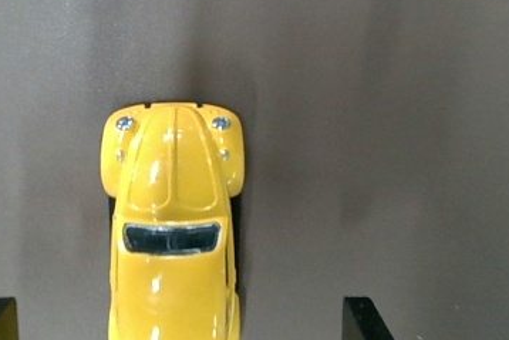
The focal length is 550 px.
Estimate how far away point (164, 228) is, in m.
0.171
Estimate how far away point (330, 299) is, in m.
0.210
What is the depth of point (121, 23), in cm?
19.0
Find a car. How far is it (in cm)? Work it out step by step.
Location: (174, 236)
Edge pixels: (111, 252), (235, 252)
Size in the image = 235 - 111 = 124 px
True size ≈ 4.0 cm
Depth = focal length · true size / size in the image = 550 · 4.0 / 124 = 17.7 cm
